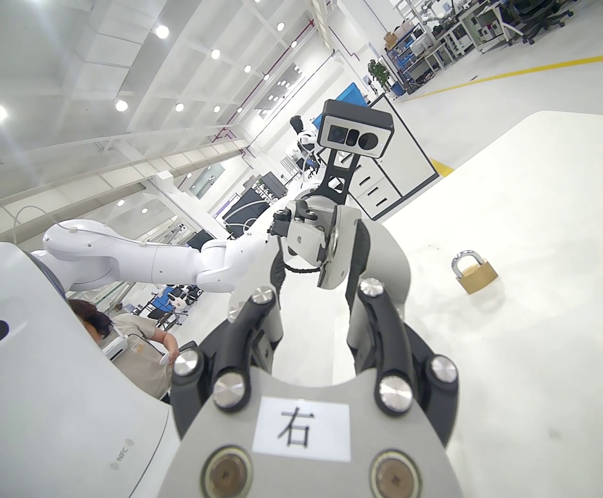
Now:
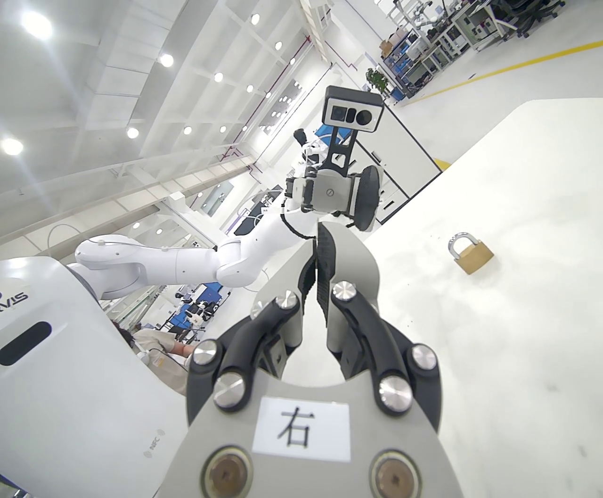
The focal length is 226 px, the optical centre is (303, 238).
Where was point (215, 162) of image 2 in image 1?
[206, 143]
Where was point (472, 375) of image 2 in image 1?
[468, 408]
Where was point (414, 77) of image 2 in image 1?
[416, 73]
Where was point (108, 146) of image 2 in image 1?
[94, 118]
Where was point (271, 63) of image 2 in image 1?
[272, 44]
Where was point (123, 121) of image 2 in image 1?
[112, 93]
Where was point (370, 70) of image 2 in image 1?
[372, 61]
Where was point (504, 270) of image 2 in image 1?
[507, 293]
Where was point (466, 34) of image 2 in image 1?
[471, 34]
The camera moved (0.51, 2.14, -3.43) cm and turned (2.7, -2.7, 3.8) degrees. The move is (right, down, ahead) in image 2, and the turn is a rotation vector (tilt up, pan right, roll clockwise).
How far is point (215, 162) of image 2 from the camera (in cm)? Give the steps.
In image 1: (206, 143)
Lens distortion: small
Without the rotation = (206, 143) rotated by (-2.7, 2.7, -3.8) degrees = (214, 163)
Parallax in x = 214 − 215 = -1 px, too small to triangulate
Depth ≈ 635.1 cm
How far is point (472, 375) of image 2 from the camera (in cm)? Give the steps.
In image 1: (468, 408)
Lens distortion: too large to triangulate
Depth ≈ 22.7 cm
